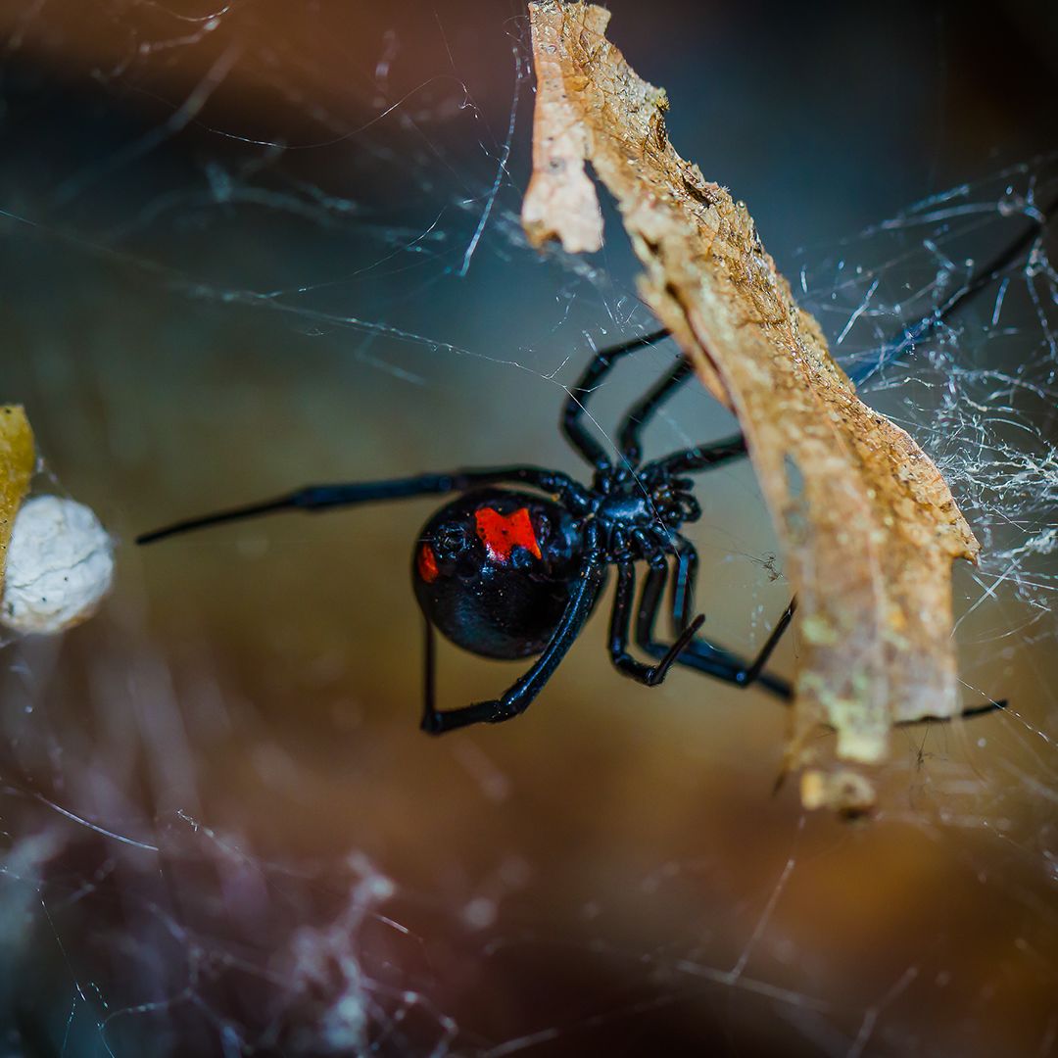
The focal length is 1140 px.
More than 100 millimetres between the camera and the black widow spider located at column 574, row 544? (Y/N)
N
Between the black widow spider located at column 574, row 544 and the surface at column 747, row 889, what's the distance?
Roughly 25 millimetres
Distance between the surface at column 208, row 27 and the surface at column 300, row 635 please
Roughly 37 millimetres
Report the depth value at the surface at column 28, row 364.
Roughly 70 millimetres
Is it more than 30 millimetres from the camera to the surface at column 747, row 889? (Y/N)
Y
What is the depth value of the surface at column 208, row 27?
Roughly 65 millimetres
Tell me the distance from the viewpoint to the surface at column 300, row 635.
Roughly 75 millimetres
